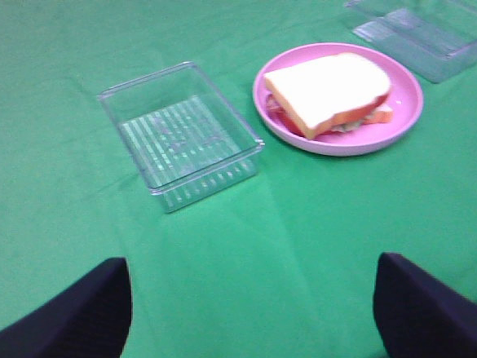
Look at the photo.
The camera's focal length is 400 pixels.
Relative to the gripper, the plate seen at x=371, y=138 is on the right.
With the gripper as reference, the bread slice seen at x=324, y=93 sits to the right.
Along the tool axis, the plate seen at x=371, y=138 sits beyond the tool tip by 37cm.
